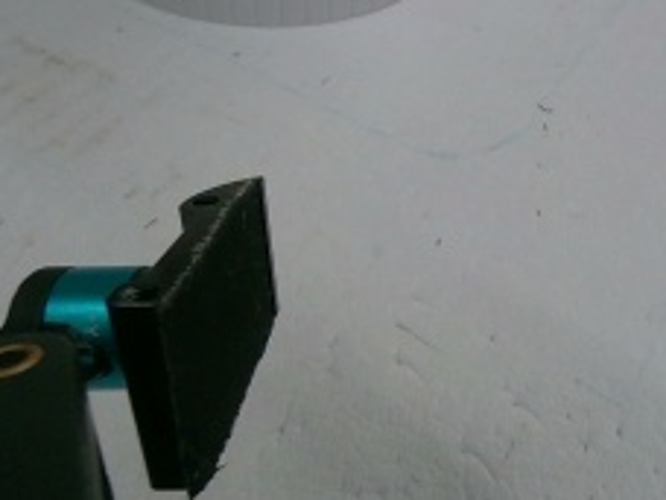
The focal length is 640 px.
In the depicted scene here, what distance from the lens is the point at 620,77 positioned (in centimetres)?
24.4

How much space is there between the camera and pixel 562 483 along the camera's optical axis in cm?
14.7

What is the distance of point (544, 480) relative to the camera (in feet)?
0.48

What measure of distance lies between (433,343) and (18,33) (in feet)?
0.68

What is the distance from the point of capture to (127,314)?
0.08 m

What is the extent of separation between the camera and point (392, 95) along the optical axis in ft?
0.79

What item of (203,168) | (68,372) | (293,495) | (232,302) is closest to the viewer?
(68,372)

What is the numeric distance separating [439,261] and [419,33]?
11.9 centimetres

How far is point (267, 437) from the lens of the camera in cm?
15.9

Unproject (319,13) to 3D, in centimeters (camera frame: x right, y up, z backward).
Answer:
(-0.4, 9.7, -26.5)

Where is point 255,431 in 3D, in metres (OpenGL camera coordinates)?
(-0.018, -0.044, -0.160)

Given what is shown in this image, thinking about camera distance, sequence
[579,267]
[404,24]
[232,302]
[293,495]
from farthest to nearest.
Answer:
[404,24]
[579,267]
[293,495]
[232,302]

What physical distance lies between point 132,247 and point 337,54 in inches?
4.47

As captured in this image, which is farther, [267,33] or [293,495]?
[267,33]

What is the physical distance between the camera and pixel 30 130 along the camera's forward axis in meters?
0.23

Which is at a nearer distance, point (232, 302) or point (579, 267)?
point (232, 302)

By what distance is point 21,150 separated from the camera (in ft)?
0.73

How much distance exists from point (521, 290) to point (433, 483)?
0.207 ft

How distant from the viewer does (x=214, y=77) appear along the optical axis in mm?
247

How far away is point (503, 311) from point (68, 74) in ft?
0.59

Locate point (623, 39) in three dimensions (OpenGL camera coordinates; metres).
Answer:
(0.125, 0.091, -0.259)

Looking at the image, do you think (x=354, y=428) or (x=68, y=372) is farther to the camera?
(x=354, y=428)

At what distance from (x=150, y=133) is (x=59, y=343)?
0.16 meters
